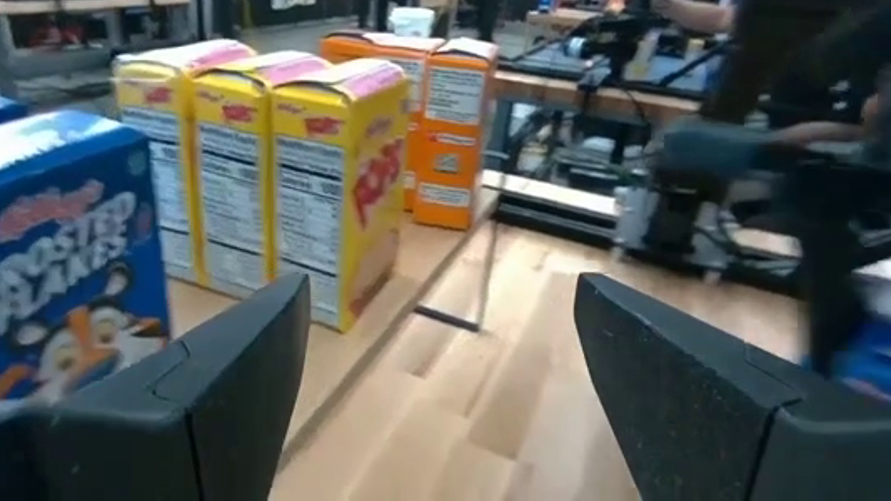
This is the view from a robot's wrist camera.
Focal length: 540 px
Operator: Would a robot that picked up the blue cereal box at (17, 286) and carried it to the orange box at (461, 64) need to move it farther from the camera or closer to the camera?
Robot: farther
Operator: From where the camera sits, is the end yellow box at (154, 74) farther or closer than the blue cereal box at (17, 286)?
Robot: farther
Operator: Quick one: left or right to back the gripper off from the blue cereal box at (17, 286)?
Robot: right
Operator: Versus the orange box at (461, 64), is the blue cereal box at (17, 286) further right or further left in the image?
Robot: left
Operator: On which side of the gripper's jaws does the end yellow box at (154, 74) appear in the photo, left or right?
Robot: left
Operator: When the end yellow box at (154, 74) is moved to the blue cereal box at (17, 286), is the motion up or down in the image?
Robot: down
